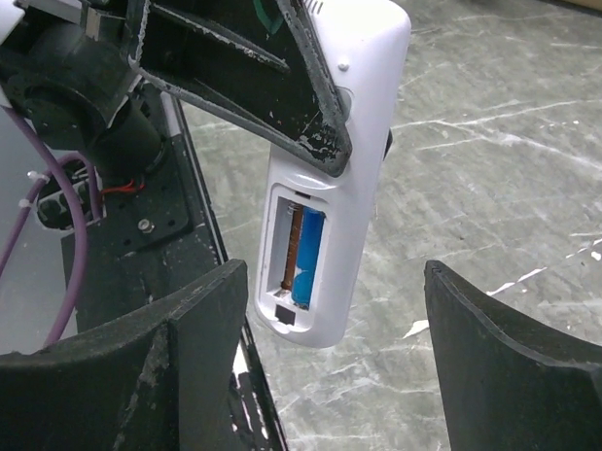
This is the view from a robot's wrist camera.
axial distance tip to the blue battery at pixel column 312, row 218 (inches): 0.8
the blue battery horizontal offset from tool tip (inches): left by 0.3
